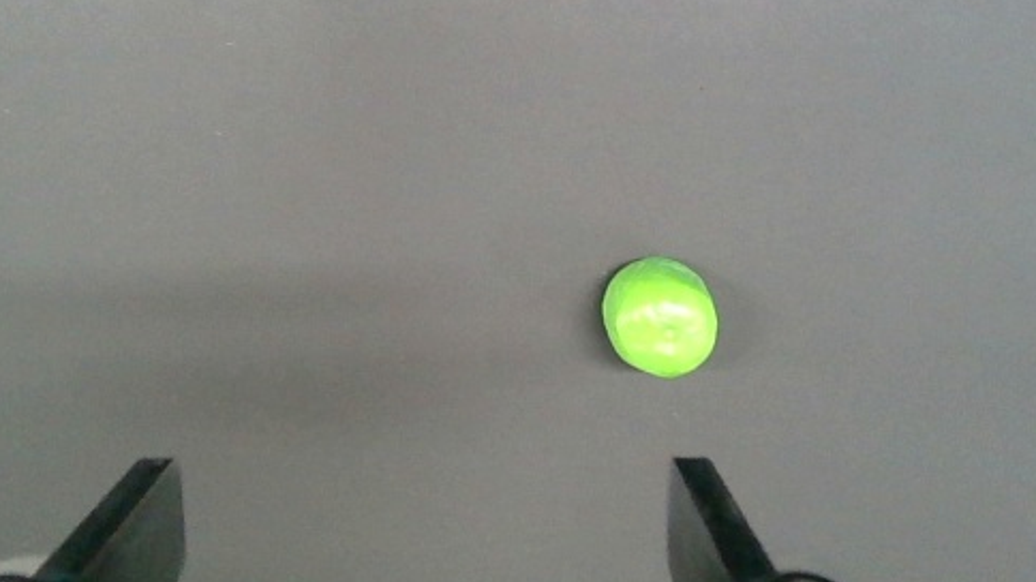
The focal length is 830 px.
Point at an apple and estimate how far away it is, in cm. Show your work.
Pixel: (660, 317)
Opposite edges: (659, 257), (659, 377)
Size in the image = 377 − 257 = 120 px
Real size ≈ 8.1 cm
Distance from the camera = focal length × real size ÷ size in the image = 830 × 8.1 ÷ 120 = 56.0 cm
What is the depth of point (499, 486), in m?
0.63
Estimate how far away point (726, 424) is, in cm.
61.6
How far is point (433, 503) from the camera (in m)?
0.64
